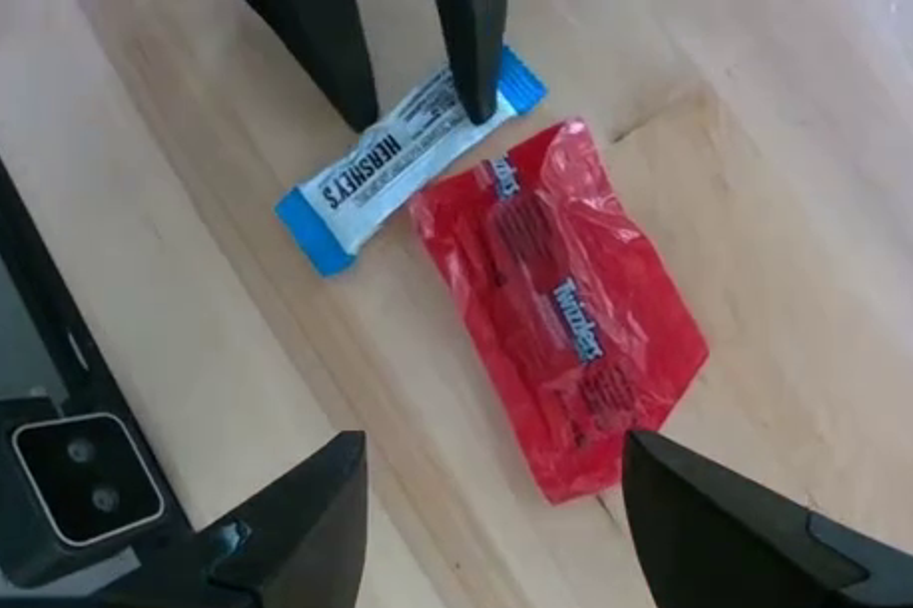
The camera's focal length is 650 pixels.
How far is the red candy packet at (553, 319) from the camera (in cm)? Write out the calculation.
Real span ≈ 6.2 cm
Edge pixels: (480, 355), (663, 267)
Span in the image = √((663 − 480)² + (355 − 267)²) = 203 px
Distance = focal length × real span / span in the image = 650 × 6.2 / 203 = 19.9 cm
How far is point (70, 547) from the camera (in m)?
0.192
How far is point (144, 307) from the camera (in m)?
0.244
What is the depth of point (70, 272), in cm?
25.2
